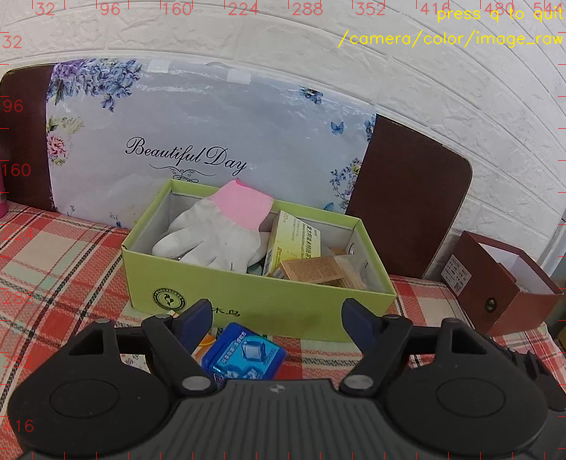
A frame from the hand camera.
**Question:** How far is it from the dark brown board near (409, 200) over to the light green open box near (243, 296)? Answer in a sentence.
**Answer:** The distance is about 11.7 in.

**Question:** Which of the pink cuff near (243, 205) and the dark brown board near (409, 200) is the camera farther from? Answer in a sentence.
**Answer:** I think the dark brown board.

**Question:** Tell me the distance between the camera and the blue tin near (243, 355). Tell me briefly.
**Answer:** 8.1 in from the camera.

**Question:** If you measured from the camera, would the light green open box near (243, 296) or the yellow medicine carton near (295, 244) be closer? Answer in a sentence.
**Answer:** The light green open box is the nearer one.

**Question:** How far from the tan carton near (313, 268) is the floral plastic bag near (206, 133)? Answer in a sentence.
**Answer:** That's roughly 8.4 in.

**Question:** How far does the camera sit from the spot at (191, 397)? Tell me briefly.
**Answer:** 2.1 in, roughly.

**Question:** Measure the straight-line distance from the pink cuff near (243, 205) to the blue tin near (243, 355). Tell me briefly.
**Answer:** Close to 7.3 in.

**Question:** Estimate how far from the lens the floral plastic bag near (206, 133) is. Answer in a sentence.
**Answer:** The camera is 12.9 in from the floral plastic bag near (206, 133).

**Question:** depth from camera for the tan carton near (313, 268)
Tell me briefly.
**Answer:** Close to 11.2 in.

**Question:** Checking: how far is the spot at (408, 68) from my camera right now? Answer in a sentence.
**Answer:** I'd estimate 12.4 in.

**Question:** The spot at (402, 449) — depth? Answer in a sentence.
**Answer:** It's 1.4 in away.

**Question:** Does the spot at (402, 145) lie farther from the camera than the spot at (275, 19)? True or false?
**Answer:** true

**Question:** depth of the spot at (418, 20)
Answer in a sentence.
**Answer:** The depth is 10.8 in.

